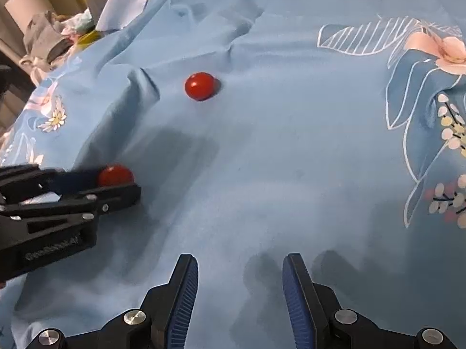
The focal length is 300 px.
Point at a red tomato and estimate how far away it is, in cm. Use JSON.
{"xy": [200, 85], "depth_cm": 25.8}
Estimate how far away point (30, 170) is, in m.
0.190
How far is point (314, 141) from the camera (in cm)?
20.0
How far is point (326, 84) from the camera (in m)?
0.227
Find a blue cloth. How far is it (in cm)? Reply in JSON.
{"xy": [365, 137], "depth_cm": 18.9}
